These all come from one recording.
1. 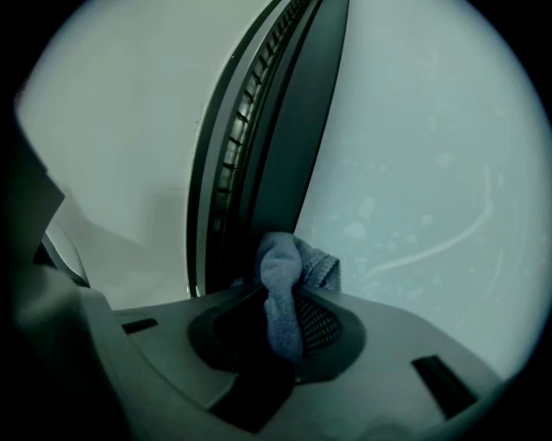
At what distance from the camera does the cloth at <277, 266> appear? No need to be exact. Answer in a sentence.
The estimated depth of the cloth at <277, 266> from the camera is 0.10 metres.
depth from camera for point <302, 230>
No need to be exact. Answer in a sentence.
In camera coordinates, point <302, 230> has a depth of 0.13 metres.
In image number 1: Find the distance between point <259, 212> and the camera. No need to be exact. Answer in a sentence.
The distance between the lens and point <259, 212> is 0.11 metres.
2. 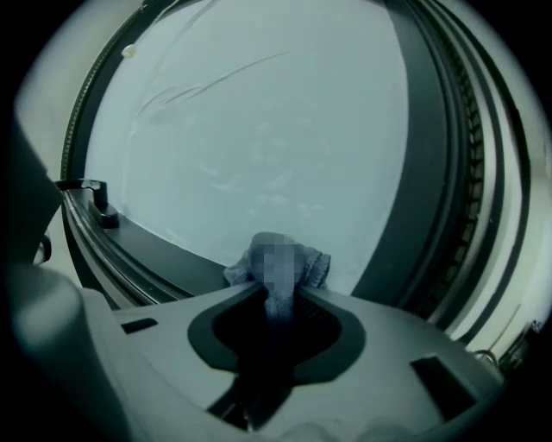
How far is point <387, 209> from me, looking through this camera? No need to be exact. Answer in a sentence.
The image puts point <387, 209> at a depth of 0.11 metres.
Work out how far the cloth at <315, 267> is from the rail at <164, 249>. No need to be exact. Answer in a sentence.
Measured point to point, the cloth at <315, 267> and the rail at <164, 249> are 0.18 metres apart.
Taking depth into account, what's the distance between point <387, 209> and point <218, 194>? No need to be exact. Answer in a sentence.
Measured in 3D, the distance from point <387, 209> to point <218, 194> is 0.17 metres.
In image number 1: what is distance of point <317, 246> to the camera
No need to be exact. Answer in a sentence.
Along the camera's viewing axis, point <317, 246> is 0.12 metres out.
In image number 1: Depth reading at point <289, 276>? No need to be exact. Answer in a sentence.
The camera is separated from point <289, 276> by 0.09 metres.
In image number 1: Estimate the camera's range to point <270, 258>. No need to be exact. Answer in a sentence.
Point <270, 258> sits 0.10 metres from the camera.
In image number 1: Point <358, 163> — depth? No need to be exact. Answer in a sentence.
The range from the camera to point <358, 163> is 0.09 metres.
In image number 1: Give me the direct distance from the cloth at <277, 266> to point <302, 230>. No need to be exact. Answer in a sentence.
The actual distance between the cloth at <277, 266> and point <302, 230> is close to 0.05 metres.
